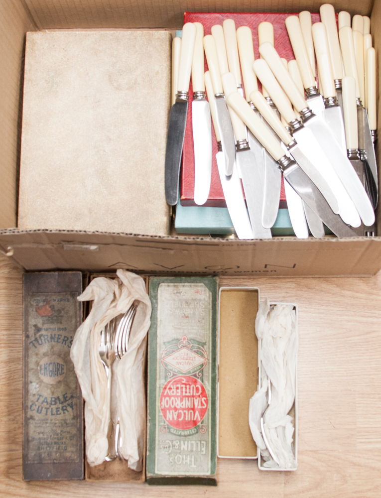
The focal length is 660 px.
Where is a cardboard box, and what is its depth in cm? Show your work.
Location: (183, 381)
Opposite edges: (180, 483), (184, 278)
Apparent size = √((184 - 180)² + (483 - 278)²) = 205 px
Real size ≈ 25.8 cm
Distance = focal length · real size / apparent size = 660 · 25.8 / 205 = 83.1 cm
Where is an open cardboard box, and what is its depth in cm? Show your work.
Location: (241, 373)
Opposite edges: (238, 288), (242, 456)
Apparent size = √((242 - 238)² + (456 - 288)²) = 168 px
Real size ≈ 21.8 cm
Distance = focal length · real size / apparent size = 660 · 21.8 / 168 = 85.6 cm
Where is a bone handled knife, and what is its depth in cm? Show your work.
Location: (254, 145)
Opposite edges: (242, 26), (274, 223)
Apparent size = √((274 - 242)² + (223 - 26)²) = 200 px
Real size ≈ 24.4 cm
Distance = focal length · real size / apparent size = 660 · 24.4 / 200 = 80.5 cm
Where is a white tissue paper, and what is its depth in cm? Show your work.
Location: (122, 369)
Opposite edges: (103, 460), (116, 272)
Apparent size = √((116 - 103)² + (460 - 272)²) = 188 px
Real size ≈ 23.7 cm
Distance = focal length · real size / apparent size = 660 · 23.7 / 188 = 83.2 cm
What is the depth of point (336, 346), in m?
0.874
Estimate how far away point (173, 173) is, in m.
0.817
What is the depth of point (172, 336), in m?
0.842
